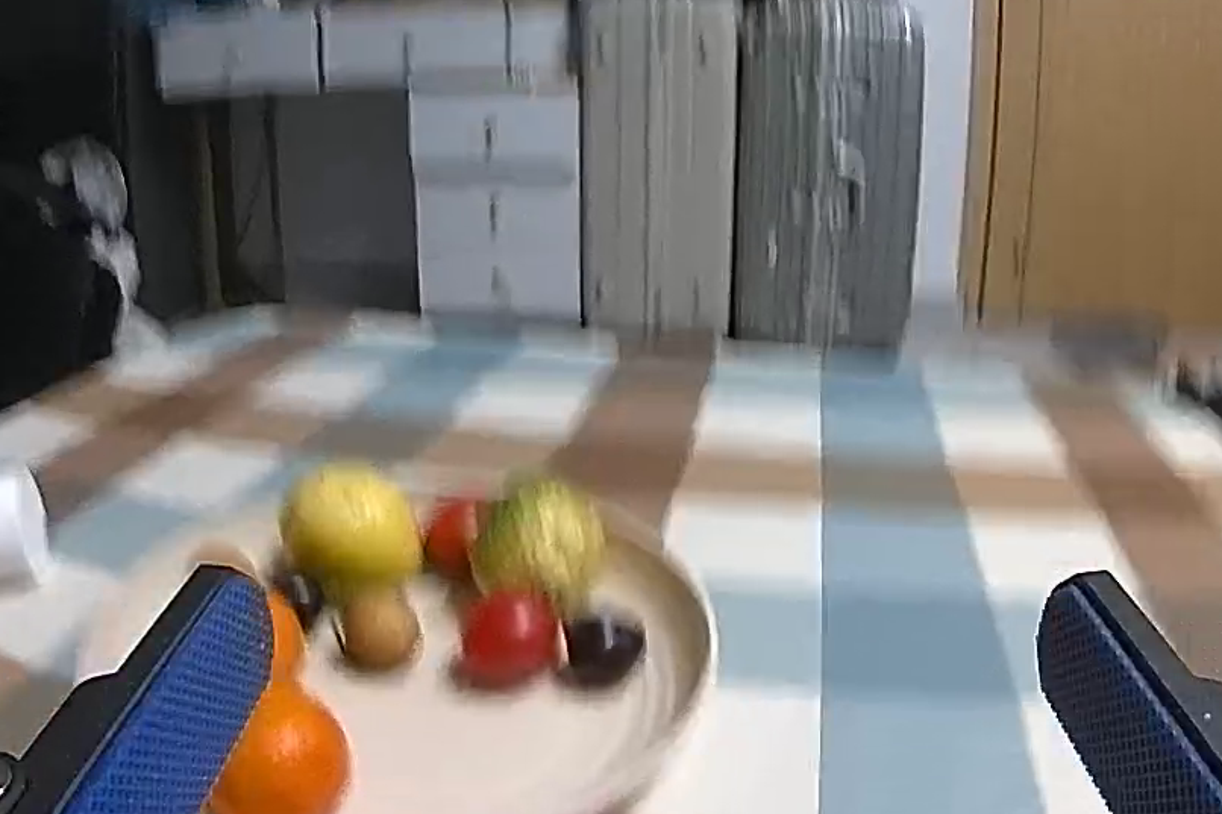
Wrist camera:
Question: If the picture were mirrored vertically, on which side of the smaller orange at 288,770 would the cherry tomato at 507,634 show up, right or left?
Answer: right

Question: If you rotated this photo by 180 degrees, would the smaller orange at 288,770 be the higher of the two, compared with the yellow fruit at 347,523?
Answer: yes

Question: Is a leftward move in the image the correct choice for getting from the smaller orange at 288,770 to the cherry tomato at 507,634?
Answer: no

